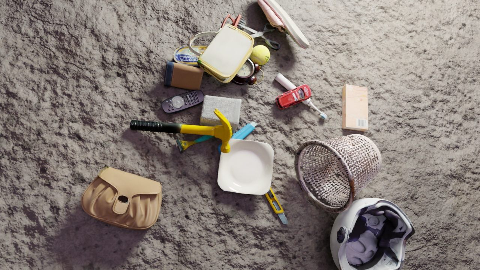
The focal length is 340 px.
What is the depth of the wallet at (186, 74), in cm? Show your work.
Edge pixels: (165, 72), (201, 80)
Actual size ~ 11.6 cm
Size in pixels = sqrt((201 - 165)**2 + (80 - 72)**2) = 37 px
Distance from the camera = focal length * actual size / size in pixels = 340 * 11.6 / 37 = 106.6 cm
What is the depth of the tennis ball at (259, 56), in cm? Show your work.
Edge pixels: (260, 44), (260, 65)
Actual size ~ 6.8 cm
Size in pixels = 65 - 44 = 21 px
Distance from the camera = focal length * actual size / size in pixels = 340 * 6.8 / 21 = 110.1 cm
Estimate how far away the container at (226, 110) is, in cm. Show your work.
Edge pixels: (201, 109), (240, 115)
Actual size ~ 11.9 cm
Size in pixels = sqrt((240 - 201)**2 + (115 - 109)**2) = 39 px
Distance from the camera = focal length * actual size / size in pixels = 340 * 11.9 / 39 = 103.7 cm
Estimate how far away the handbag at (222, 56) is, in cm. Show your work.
Edge pixels: (243, 30), (210, 74)
Actual size ~ 17.1 cm
Size in pixels = sqrt((243 - 210)**2 + (74 - 30)**2) = 55 px
Distance from the camera = focal length * actual size / size in pixels = 340 * 17.1 / 55 = 105.7 cm
